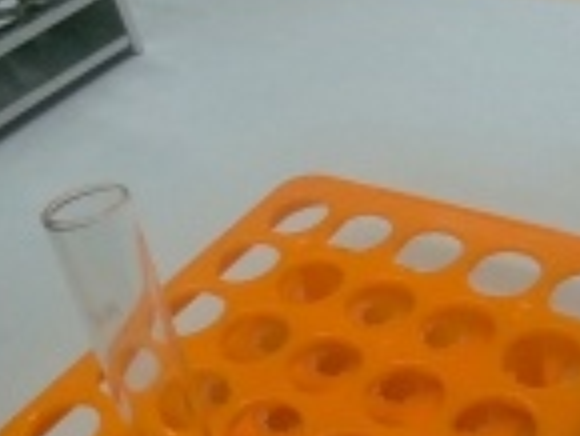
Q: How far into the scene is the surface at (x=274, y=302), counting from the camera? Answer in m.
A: about 0.222 m
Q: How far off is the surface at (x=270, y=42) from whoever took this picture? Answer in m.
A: about 0.473 m
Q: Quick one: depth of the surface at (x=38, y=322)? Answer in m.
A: about 0.325 m
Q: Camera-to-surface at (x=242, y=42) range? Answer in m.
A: about 0.481 m
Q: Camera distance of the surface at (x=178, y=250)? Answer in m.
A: about 0.341 m
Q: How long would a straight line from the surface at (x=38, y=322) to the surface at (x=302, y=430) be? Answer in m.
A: about 0.166 m
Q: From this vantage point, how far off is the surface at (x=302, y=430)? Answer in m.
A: about 0.189 m
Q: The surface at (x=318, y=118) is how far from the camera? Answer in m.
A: about 0.397 m
